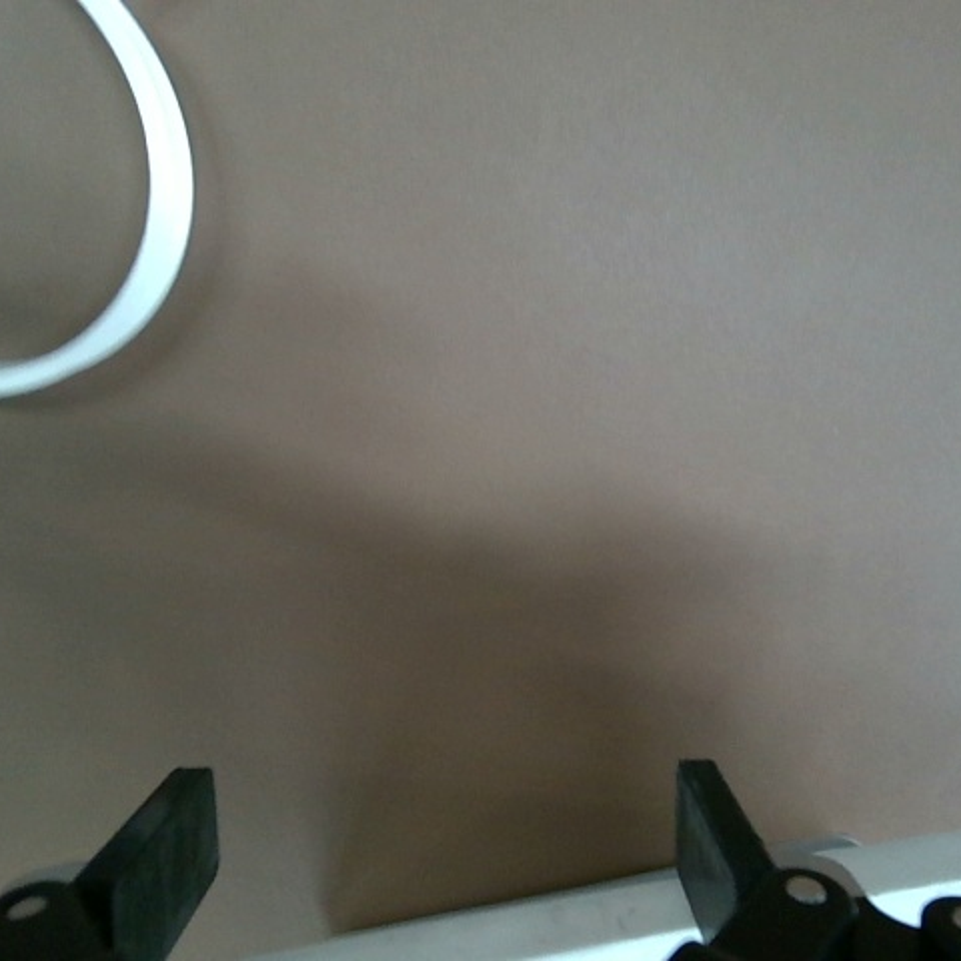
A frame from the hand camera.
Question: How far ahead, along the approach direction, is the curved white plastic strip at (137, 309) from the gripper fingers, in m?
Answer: Along where the gripper points, the separation between its tips and the curved white plastic strip at (137, 309) is 0.123 m.

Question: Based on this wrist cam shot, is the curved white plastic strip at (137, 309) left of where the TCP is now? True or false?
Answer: true

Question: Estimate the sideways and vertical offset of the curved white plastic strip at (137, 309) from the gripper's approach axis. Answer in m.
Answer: The alignment correction needed for the curved white plastic strip at (137, 309) in the gripper's own frame is 0.119 m to the left and 0.116 m up.

